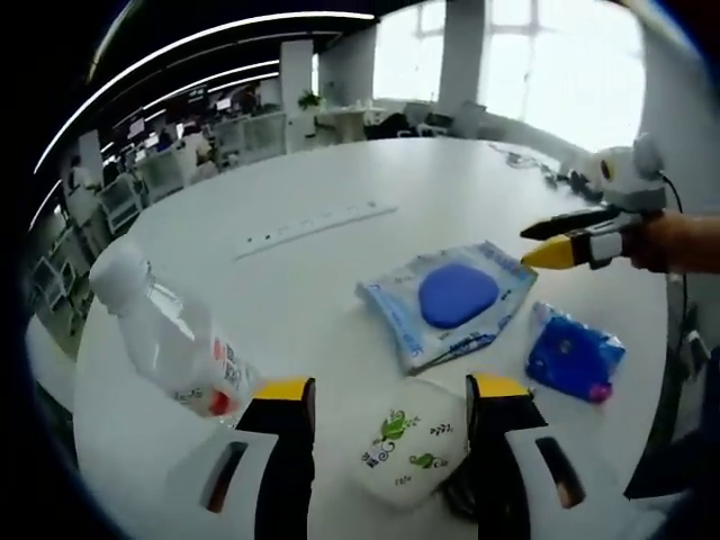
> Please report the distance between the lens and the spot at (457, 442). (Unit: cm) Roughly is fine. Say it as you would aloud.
eleven centimetres
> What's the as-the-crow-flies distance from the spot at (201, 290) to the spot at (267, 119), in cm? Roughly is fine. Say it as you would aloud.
one hundred ninety centimetres
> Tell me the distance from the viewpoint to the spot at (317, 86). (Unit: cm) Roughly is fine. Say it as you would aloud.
three hundred ninety-two centimetres
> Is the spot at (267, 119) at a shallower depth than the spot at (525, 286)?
no
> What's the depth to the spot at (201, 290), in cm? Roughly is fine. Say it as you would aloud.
twenty-seven centimetres
